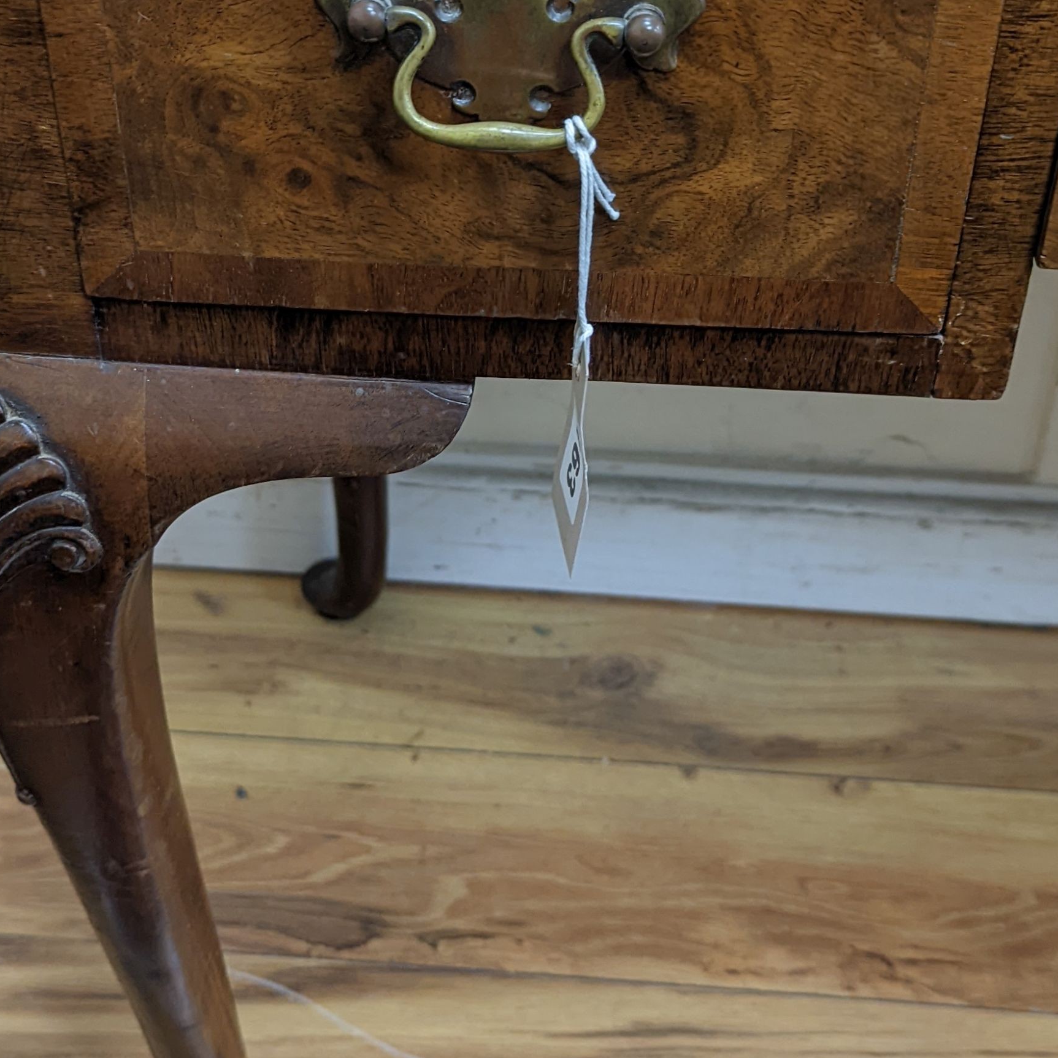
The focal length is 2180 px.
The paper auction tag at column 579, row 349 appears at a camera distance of 646 millimetres.
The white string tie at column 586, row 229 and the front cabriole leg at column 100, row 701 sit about 244 millimetres from each other.
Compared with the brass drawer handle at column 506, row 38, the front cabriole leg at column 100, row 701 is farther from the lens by 123 millimetres.
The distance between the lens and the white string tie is 617 millimetres.
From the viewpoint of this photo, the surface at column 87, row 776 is 747 millimetres away.
